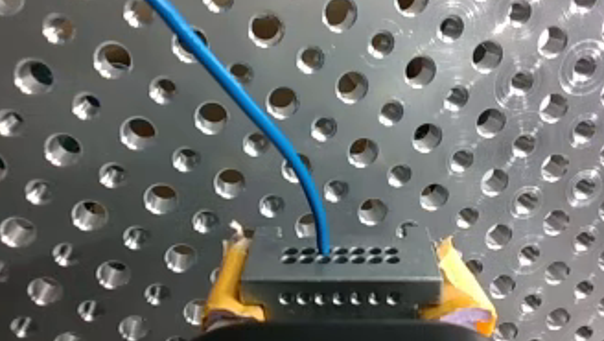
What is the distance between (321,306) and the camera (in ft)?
0.400

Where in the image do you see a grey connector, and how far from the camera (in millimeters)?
(345, 271), 122 millimeters

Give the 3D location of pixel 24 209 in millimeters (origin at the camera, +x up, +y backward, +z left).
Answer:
(-11, -158, 76)

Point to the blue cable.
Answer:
(216, 72)

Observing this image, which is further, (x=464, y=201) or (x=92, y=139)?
(x=464, y=201)

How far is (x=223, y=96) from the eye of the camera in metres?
0.153

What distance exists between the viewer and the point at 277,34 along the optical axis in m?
0.156

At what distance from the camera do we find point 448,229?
17.8 cm

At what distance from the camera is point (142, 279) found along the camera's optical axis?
17.0cm

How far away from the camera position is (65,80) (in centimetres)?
14.7

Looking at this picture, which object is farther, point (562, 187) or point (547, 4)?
point (562, 187)

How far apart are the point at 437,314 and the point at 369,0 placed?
83 mm

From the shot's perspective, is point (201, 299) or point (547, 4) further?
point (201, 299)

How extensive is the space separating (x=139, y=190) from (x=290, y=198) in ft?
0.141

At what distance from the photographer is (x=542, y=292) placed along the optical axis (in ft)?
0.627

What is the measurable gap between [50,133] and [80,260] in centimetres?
3.9

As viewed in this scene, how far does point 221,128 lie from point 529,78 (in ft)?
0.302

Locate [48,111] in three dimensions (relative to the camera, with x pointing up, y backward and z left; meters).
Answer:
(0.015, -0.150, 0.066)

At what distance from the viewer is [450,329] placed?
0.084 m
